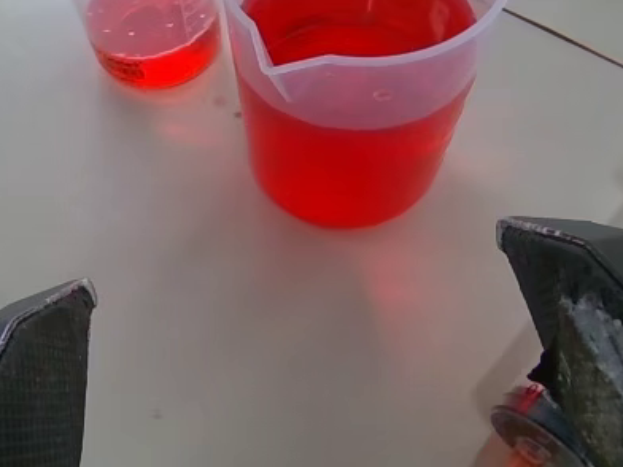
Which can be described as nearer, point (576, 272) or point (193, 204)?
point (576, 272)

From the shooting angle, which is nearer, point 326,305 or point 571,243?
point 571,243

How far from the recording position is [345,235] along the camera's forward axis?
0.266 metres

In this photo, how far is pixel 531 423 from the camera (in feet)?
0.673

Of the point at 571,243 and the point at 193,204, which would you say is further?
the point at 193,204

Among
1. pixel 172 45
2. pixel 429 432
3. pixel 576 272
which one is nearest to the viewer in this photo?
pixel 576 272

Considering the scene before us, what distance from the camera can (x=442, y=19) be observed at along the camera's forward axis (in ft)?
0.757

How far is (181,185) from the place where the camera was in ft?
0.905

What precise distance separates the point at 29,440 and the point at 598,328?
0.067 m

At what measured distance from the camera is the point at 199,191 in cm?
27.4

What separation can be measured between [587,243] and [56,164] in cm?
24.9

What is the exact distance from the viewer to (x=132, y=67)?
0.293 meters

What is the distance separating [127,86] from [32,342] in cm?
24.6

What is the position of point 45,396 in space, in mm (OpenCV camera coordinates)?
(-33, 20, 75)

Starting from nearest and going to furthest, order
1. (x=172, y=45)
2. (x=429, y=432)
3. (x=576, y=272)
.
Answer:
1. (x=576, y=272)
2. (x=429, y=432)
3. (x=172, y=45)

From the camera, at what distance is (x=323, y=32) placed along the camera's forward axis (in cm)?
24.5

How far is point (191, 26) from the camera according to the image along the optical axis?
293 mm

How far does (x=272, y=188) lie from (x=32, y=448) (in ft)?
0.657

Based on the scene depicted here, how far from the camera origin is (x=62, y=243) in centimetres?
25.7

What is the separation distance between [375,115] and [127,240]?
11.9cm

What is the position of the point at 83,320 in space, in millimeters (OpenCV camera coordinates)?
(-35, 13, 94)

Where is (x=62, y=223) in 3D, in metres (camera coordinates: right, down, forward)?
(-0.108, -0.004, 0.262)
